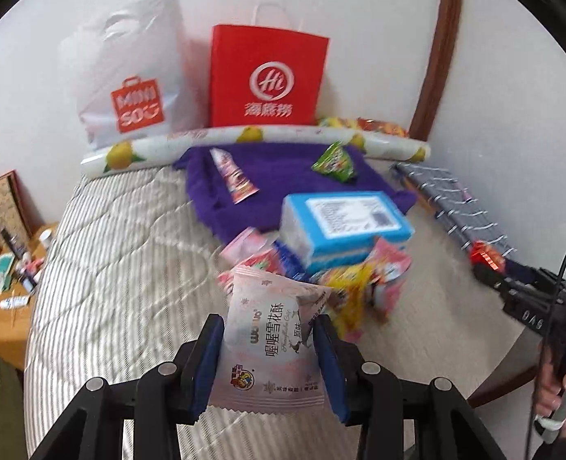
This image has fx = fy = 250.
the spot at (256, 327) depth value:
0.111 metres
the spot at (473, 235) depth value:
0.385 metres
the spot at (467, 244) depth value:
0.383 metres
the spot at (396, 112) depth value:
0.727 metres
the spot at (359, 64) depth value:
0.576 metres
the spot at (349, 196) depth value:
0.328 metres
